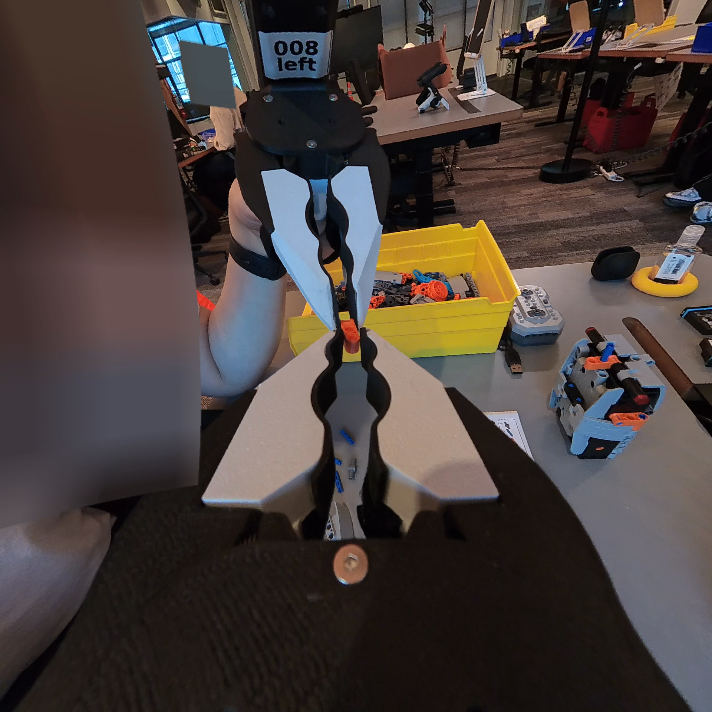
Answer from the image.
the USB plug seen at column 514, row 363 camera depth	382 millimetres
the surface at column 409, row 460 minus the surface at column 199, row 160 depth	-2897 millimetres
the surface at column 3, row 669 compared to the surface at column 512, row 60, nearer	The surface at column 3, row 669
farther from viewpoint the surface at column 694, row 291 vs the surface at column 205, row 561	The surface at column 694, row 291
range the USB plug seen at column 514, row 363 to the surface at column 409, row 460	364 millimetres
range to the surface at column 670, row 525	245 millimetres
